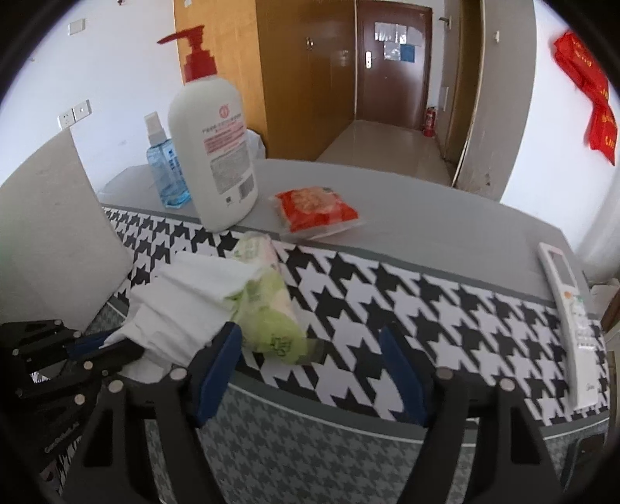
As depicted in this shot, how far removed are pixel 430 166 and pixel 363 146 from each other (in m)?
0.736

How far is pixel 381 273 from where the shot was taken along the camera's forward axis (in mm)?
181

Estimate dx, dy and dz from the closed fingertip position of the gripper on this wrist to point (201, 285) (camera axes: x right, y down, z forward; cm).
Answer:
(-7.0, -2.3, 1.0)

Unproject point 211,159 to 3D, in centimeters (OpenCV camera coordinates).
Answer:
(-8.2, -8.6, 17.2)

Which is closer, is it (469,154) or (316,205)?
(316,205)

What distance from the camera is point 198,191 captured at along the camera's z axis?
0.615ft

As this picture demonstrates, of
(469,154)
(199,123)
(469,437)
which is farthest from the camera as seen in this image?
(469,154)

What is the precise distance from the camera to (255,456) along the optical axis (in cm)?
9.8

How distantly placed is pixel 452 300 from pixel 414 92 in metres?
3.573

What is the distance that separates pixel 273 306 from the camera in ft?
0.402

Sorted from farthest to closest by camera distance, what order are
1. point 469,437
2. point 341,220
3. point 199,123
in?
point 341,220
point 199,123
point 469,437

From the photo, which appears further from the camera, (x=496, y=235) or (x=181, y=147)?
(x=496, y=235)

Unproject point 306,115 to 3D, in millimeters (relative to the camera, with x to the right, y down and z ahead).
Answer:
(-29, -1133, 1561)

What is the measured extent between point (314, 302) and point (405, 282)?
7.2 centimetres

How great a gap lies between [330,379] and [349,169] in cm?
26.2

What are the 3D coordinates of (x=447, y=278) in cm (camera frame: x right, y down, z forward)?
(11.3, 1.2, 17.3)

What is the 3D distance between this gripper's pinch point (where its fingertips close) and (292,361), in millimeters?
25

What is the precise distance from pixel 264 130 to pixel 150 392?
4.535 feet

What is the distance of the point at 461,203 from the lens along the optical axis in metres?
0.246

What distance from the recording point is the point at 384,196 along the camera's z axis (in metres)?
0.252

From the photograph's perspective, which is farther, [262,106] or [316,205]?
[262,106]

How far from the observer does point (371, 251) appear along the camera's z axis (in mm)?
196

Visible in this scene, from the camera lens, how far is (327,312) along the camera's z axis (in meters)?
0.161

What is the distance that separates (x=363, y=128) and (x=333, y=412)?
331.6cm

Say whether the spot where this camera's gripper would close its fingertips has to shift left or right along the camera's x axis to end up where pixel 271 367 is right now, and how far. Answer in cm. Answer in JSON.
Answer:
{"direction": "left", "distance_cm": 2.5}

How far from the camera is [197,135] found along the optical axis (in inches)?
5.98

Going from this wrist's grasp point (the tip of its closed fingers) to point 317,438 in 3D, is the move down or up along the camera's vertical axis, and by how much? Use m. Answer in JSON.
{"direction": "down", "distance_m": 0.059}
